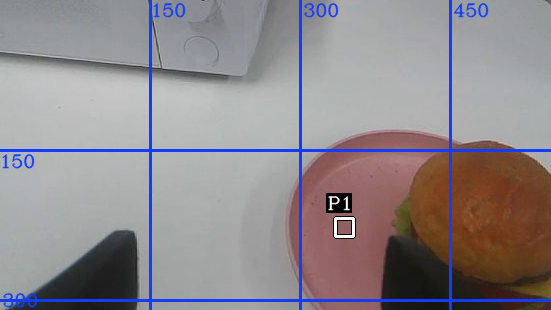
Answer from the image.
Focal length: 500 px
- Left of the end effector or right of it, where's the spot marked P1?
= right
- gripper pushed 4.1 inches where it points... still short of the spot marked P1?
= yep
